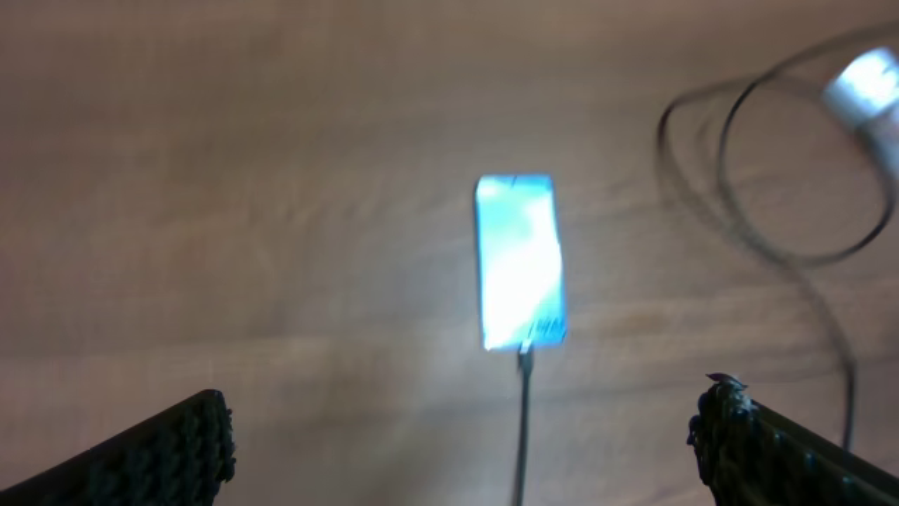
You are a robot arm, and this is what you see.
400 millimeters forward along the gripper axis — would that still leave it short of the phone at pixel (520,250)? No.
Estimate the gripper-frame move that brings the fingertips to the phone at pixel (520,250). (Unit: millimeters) right by 65; down by 114; forward by 316
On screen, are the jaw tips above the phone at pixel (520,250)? No.
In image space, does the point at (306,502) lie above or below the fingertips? Below.
